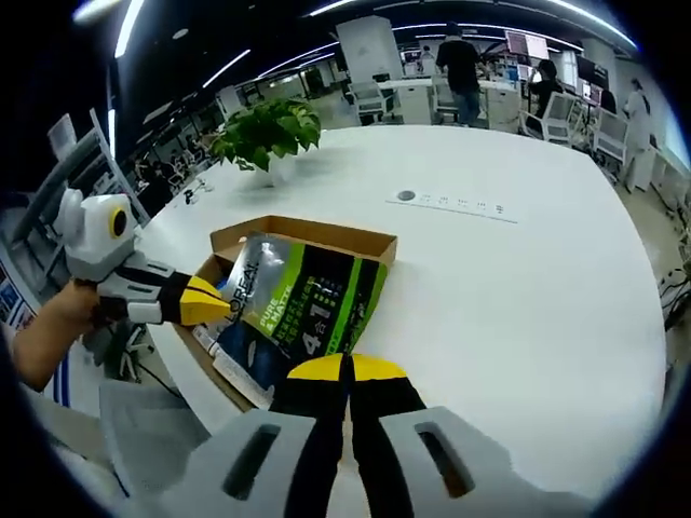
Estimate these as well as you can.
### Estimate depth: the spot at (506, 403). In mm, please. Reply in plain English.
The z-distance from the camera to the spot at (506, 403) is 172 mm.

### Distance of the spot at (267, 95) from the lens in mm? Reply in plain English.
Judging by eye, the spot at (267, 95) is 4960 mm from the camera.

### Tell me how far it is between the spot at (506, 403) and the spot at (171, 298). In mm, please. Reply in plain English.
The real-world distance between the spot at (506, 403) and the spot at (171, 298) is approximately 360 mm.

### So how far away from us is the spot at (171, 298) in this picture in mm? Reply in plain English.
The spot at (171, 298) is at a depth of 144 mm.

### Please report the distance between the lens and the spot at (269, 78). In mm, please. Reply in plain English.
The spot at (269, 78) appears at a camera distance of 4638 mm.

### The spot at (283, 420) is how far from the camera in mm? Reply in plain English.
The distance from the camera to the spot at (283, 420) is 53 mm.

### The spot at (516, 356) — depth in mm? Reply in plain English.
The distance from the camera to the spot at (516, 356) comes out to 206 mm.

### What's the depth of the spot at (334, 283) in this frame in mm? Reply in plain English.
The range from the camera to the spot at (334, 283) is 148 mm.

